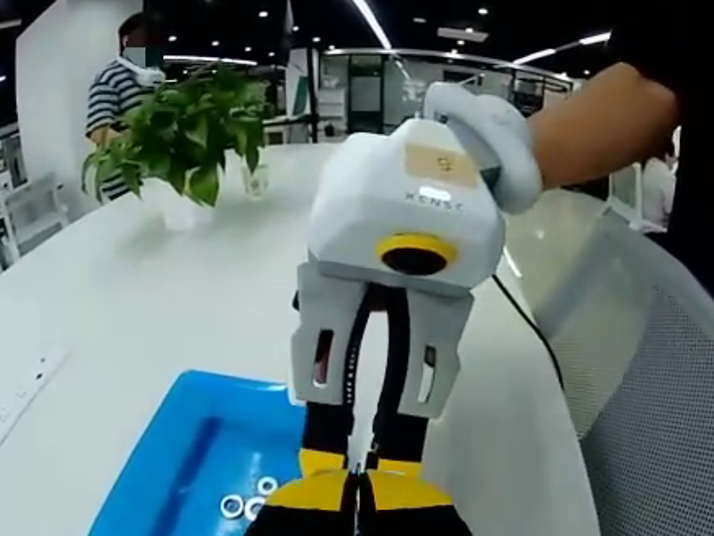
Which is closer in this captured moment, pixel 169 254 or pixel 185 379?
pixel 185 379

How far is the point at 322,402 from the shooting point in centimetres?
14.6

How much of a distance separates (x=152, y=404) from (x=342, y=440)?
0.756ft

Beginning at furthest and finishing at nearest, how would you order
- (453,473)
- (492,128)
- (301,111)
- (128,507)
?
(301,111) → (453,473) → (128,507) → (492,128)

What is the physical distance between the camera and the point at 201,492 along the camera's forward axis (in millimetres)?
193

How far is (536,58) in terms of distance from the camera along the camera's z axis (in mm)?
4697

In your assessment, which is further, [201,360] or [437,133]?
[201,360]

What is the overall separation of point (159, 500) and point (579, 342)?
1.462 ft

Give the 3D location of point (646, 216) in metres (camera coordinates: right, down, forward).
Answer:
(1.721, -0.384, 1.521)

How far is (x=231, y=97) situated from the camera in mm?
586

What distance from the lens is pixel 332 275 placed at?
156 mm

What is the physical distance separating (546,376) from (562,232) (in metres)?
3.295

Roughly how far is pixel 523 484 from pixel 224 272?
18.42 inches

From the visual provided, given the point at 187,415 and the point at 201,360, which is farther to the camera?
the point at 201,360

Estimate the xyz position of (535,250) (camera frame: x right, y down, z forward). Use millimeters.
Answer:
(1460, -179, 2584)

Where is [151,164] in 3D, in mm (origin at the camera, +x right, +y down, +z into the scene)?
(-361, -197, 518)

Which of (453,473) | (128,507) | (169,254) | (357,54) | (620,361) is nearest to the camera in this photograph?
(128,507)

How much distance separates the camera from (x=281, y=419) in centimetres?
23.8

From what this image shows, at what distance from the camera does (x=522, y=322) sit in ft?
1.268

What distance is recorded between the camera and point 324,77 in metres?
5.836

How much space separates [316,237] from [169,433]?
19.5 centimetres

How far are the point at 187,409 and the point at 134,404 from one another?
90mm

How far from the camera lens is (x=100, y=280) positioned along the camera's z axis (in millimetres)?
485
